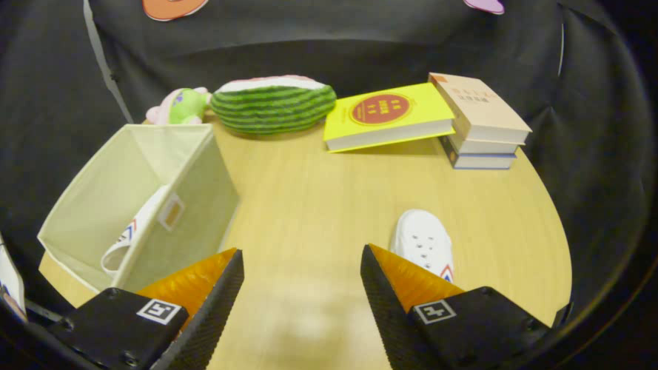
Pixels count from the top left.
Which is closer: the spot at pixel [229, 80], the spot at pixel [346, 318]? the spot at pixel [346, 318]
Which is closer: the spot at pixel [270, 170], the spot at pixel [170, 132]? the spot at pixel [170, 132]
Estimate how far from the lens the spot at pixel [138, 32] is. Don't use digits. four hundred forty-eight millimetres
